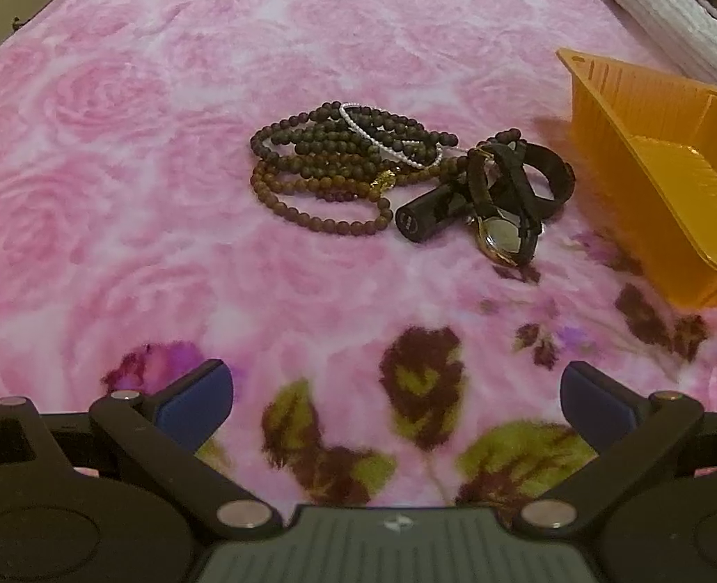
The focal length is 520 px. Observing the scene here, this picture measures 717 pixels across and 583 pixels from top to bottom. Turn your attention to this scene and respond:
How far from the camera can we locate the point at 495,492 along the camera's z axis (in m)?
0.197

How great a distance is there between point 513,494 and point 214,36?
1.501 feet

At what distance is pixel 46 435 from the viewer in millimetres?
76

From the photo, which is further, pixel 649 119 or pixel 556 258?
pixel 649 119

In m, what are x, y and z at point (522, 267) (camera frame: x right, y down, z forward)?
(0.094, -0.013, 0.288)

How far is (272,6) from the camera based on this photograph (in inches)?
20.19

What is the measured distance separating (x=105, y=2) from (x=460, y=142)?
0.434 m

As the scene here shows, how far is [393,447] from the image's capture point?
207 millimetres

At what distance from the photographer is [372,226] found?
28.8 centimetres

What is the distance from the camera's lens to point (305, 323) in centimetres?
24.2

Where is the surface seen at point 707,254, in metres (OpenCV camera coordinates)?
(0.182, -0.015, 0.227)

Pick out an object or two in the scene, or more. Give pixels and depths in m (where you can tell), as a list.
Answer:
- bedspread (147, 91): 0.362 m
- black cylinder (429, 216): 0.290 m
- black-strapped watch (505, 234): 0.297 m
- thin white bracelet (383, 136)

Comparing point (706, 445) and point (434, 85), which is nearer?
point (706, 445)

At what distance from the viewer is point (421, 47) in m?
0.484

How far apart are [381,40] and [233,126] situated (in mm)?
224

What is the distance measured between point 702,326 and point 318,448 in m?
0.238

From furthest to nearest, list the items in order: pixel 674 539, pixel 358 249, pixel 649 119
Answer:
pixel 649 119, pixel 358 249, pixel 674 539

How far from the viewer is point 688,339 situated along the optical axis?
0.849 feet
